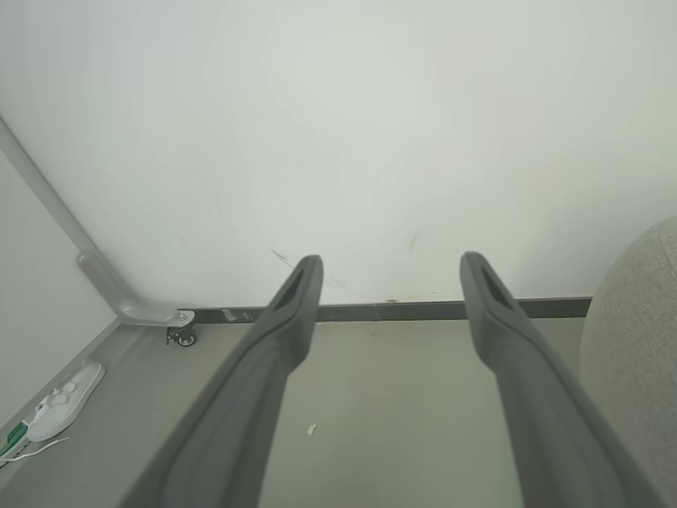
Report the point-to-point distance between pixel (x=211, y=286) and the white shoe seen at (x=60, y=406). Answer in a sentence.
I'd say 14.4 inches.
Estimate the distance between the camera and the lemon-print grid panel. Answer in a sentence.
I can't spot any lemon-print grid panel.
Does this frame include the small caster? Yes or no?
Yes.
